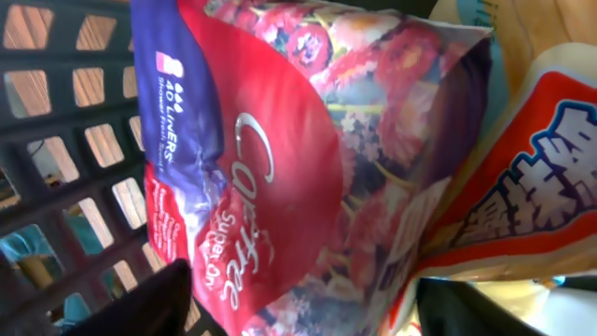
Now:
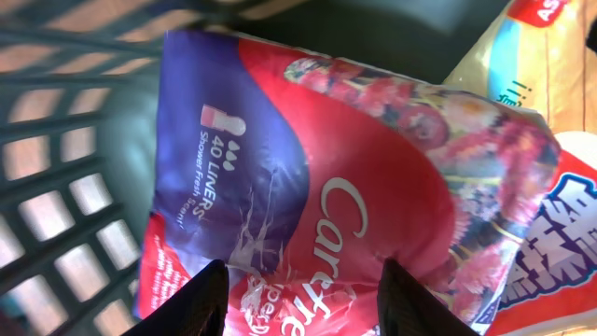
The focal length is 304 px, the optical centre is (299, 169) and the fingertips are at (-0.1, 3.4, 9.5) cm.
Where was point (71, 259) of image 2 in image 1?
[122, 189]
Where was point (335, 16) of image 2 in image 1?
out of view
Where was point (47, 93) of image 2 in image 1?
[107, 21]
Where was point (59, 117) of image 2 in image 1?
[117, 50]
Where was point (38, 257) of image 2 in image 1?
[91, 182]
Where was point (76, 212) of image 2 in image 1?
[130, 147]
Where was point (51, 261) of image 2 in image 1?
[106, 188]
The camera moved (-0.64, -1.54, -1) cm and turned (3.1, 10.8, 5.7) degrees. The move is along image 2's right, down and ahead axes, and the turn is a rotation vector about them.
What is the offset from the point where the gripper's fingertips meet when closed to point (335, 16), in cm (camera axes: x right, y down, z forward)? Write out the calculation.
Match in image 1: out of view, so can't triangulate
Estimated depth ≈ 12.9 cm
Right of the camera = (x - centre x) * depth / focal length = (335 - 299) * 12.9 / 304 = 1.5 cm
Down from the camera = (y - centre y) * depth / focal length = (16 - 169) * 12.9 / 304 = -6.5 cm
Offset = (right, down, depth) - fingertips = (1.5, -6.5, 12.9) - (-0.1, 3.4, 9.5) = (1.6, -9.9, 3.4) cm
Between the fingers? no
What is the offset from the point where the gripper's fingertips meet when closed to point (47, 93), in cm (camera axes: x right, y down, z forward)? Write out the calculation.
Match in image 1: (107, 21)
Lens distortion: small
Corrected for the turn = (107, 21) rotated by (-3.1, -10.8, -5.7) degrees = (6, 44)
Shift in y = 44 - 93 = -49 px
Pixels from centre = 44 - 169 = -125 px
Depth = (focal length * move down - pixels from centre * move ahead) / shift = (304 * (-1.54) - (-125) * (-1)) / (-49) = (-468.16 - 125) / (-49) = -593.16 / (-49) = 12.1 cm
Right of the camera ≈ -10.2 cm
Down from the camera ≈ -3.0 cm
Offset = (right, down, depth) - fingertips = (-10.2, -3.0, 12.1) - (-0.1, 3.4, 9.5) = (-10.1, -6.4, 2.6) cm
Between the fingers? no
